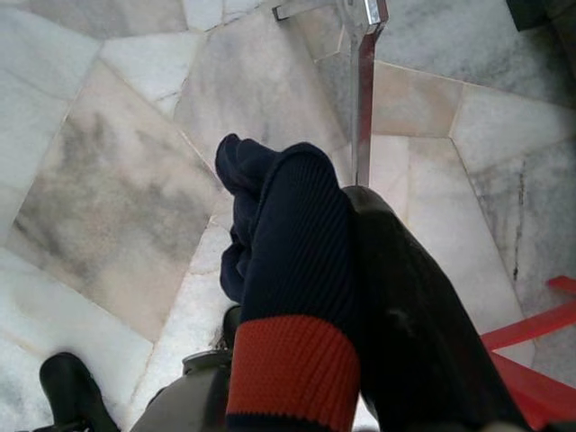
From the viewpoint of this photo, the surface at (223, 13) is 0.689 m away.
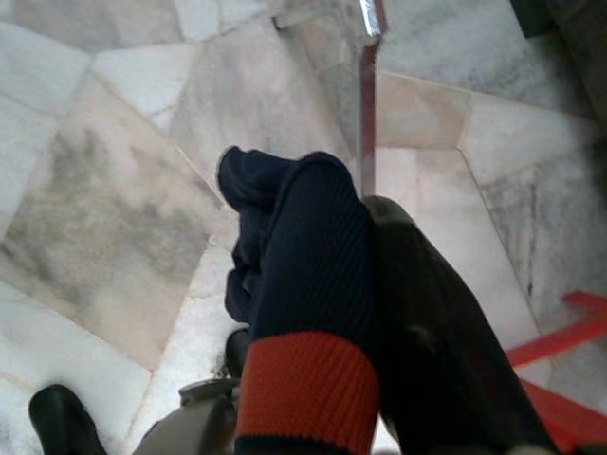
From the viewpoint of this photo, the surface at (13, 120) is 0.650 m away.
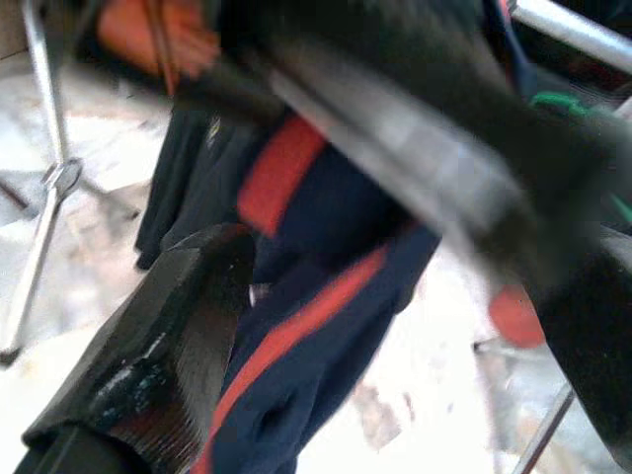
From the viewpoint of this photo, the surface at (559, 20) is 0.460 m away.
